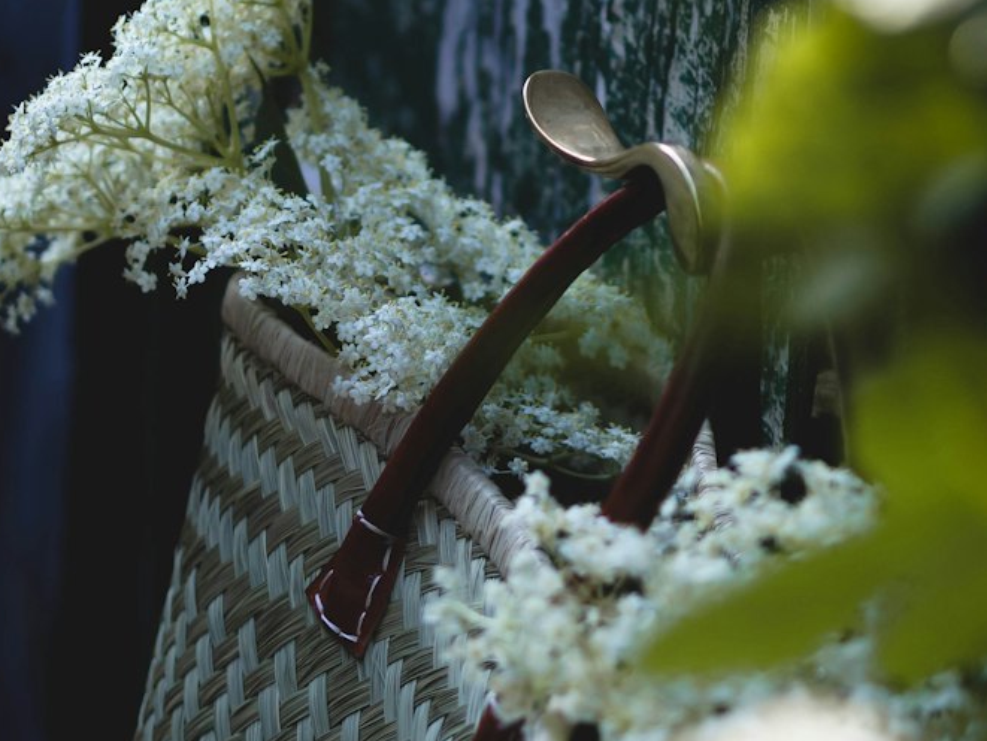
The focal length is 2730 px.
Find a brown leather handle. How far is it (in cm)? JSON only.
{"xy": [453, 411], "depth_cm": 89.7}
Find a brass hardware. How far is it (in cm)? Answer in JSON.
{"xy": [612, 157], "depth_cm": 89.5}
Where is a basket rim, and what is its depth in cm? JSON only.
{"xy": [378, 426], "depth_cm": 96.2}
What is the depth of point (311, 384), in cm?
100.7
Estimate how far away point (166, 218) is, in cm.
104.2
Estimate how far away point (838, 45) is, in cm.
48.0
